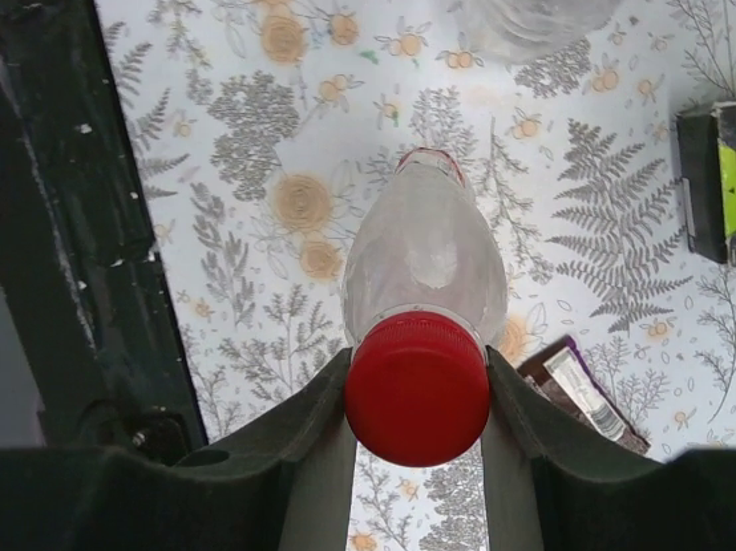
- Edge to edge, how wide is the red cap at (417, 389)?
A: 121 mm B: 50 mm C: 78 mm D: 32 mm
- D
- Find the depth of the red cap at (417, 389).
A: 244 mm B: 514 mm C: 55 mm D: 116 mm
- D
